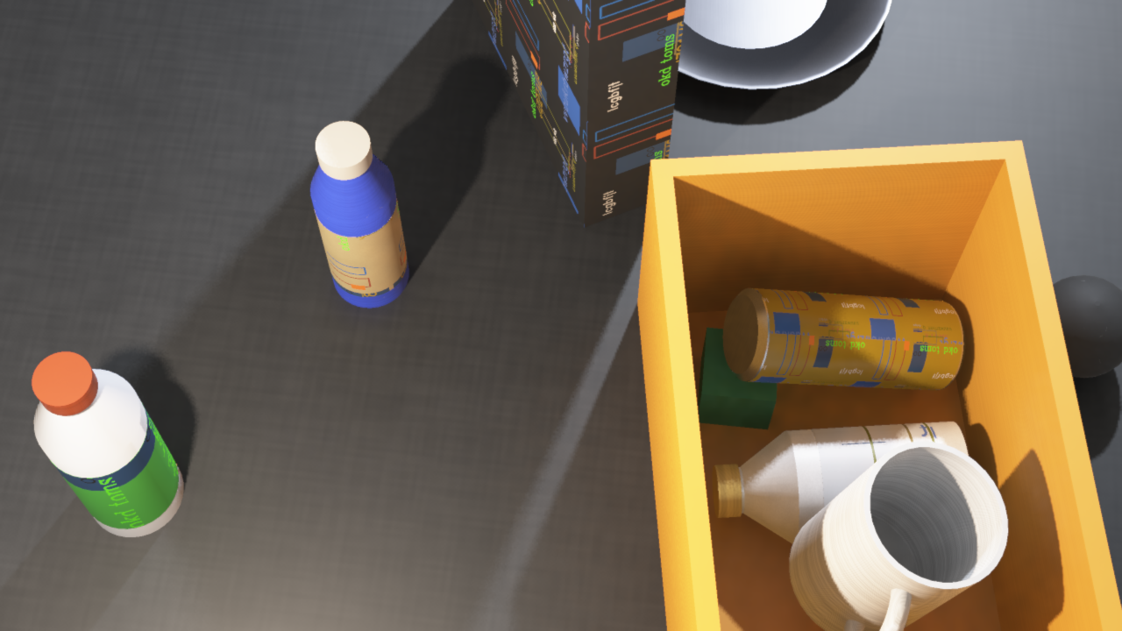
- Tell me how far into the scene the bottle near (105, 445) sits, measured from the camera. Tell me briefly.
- Looks like 876 mm.
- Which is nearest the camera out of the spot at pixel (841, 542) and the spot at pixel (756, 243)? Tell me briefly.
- Looks like the spot at pixel (841, 542).
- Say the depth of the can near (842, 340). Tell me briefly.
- Maybe 945 mm.
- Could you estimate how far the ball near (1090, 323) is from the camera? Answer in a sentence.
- It's roughly 979 mm from the lens.
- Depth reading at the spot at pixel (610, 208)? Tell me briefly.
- 1066 mm, roughly.
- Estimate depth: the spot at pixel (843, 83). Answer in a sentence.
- The spot at pixel (843, 83) sits about 1123 mm away.
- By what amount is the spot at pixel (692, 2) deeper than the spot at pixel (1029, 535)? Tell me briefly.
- 255 mm more distance.
